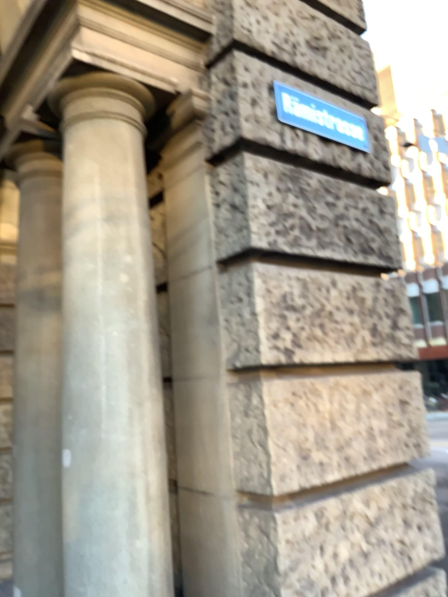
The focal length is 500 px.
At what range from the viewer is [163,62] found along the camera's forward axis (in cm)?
236

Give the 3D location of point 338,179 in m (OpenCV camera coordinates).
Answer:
(0.61, -0.59, 2.66)

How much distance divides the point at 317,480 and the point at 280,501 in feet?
0.69

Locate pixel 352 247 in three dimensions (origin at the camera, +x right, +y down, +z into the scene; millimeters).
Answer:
(677, -235, 2641)

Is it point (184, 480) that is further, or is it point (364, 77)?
point (364, 77)

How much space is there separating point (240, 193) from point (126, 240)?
22.3 inches

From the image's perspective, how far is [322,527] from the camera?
2105 millimetres

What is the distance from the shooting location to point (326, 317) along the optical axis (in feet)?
7.82

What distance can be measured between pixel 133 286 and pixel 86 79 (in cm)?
93

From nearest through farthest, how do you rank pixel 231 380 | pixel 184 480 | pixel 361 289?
pixel 231 380 < pixel 184 480 < pixel 361 289

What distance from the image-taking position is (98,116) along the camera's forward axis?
7.18ft

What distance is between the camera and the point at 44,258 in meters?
2.61

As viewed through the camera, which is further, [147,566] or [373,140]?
[373,140]

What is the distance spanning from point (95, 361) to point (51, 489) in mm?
837

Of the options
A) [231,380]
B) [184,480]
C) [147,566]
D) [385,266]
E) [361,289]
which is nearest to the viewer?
[147,566]

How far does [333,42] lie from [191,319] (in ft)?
5.94

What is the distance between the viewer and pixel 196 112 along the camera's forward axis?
2.50 metres

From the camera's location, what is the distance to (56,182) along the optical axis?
8.79 ft

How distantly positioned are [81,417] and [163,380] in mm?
766

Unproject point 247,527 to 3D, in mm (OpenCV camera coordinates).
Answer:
(100, 964, 2068)

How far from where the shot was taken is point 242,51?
247 centimetres

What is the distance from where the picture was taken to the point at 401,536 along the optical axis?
7.89 feet

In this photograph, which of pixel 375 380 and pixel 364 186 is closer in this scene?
pixel 375 380
